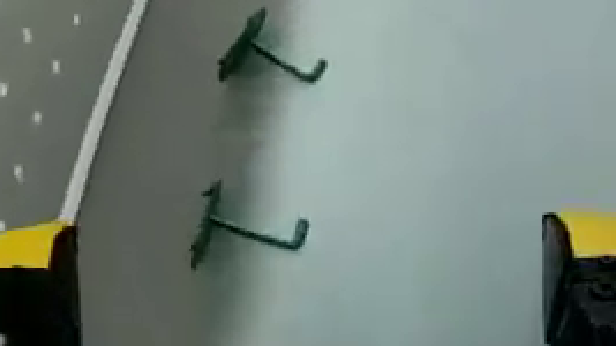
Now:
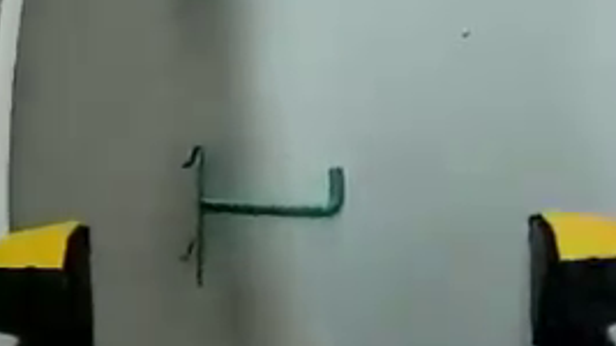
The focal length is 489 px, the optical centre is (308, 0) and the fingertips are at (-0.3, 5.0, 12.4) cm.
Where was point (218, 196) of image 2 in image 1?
[223, 218]
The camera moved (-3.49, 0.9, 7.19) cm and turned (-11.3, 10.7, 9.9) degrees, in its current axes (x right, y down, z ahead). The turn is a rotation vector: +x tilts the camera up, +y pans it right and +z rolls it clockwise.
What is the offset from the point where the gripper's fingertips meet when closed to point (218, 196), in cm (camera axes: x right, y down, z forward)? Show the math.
Same point in image 1: (223, 218)
Lens distortion: too large to triangulate
Depth ≈ 13.5 cm
Right of the camera ≈ -2.7 cm
Down from the camera ≈ 5.8 cm
From the fingertips = (right, down, depth) − fingertips = (-2.7, 5.8, 13.5) − (-0.3, 5.0, 12.4) = (-2.4, 0.8, 1.1) cm
If I closed now, would that point be between the fingertips? maybe
